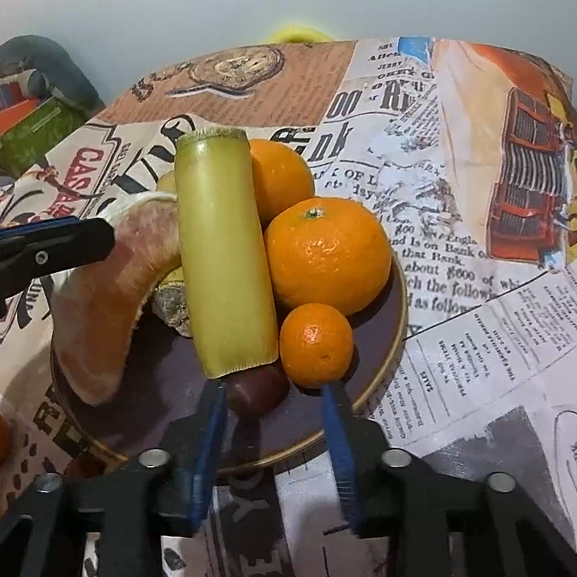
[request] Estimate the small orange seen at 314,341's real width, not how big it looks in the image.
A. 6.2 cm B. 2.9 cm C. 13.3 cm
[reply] B
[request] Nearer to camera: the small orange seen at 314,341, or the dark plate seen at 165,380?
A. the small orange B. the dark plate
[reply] A
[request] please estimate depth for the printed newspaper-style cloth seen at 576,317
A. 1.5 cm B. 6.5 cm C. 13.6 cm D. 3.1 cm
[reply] C
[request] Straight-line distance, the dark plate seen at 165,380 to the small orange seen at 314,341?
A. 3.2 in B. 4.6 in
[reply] A
